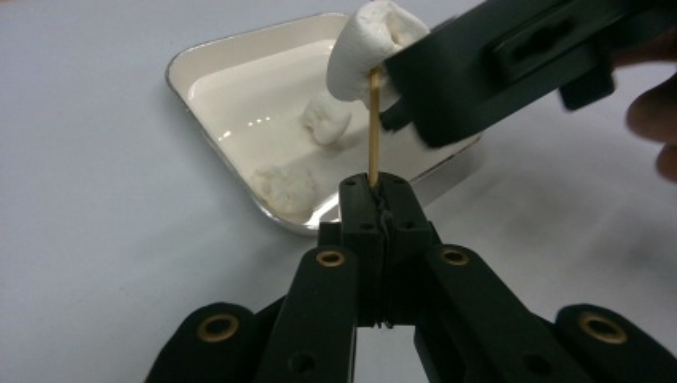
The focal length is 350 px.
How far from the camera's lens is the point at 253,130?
202mm

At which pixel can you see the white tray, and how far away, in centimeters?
(198, 67), 21.6 centimeters

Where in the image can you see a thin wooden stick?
[372, 126]

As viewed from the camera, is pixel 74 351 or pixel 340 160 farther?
pixel 340 160

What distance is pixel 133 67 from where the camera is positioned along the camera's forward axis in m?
0.22

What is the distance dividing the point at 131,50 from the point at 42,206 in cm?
12.6

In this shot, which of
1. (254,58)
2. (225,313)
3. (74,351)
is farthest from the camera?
(254,58)

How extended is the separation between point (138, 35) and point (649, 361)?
30.0cm

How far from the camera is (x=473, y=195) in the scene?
199mm

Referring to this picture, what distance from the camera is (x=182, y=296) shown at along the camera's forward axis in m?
0.14

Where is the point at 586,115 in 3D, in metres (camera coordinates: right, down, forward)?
(0.188, -0.058, 0.260)

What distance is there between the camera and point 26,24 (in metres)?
0.23

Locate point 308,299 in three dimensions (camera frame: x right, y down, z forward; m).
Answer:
(-0.005, 0.019, 0.061)

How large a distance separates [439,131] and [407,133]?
14.1 cm

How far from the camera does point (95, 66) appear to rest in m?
0.22

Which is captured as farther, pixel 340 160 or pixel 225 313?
pixel 340 160

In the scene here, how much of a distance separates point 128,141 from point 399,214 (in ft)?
0.56

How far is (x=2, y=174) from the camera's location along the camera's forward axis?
0.17 meters

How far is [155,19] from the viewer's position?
256 mm
